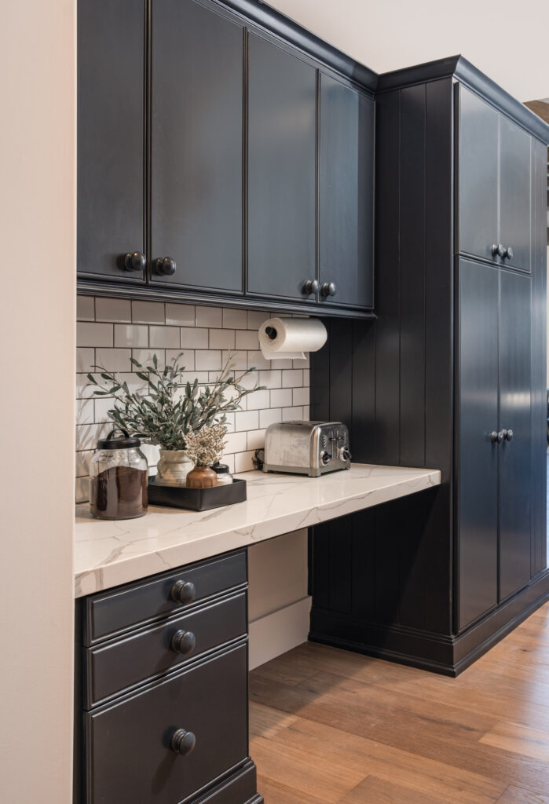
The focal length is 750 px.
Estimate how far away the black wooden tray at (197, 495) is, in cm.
226.6
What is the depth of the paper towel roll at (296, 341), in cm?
296.7
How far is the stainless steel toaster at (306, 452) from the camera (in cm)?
297.7
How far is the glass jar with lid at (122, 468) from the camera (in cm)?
207.4
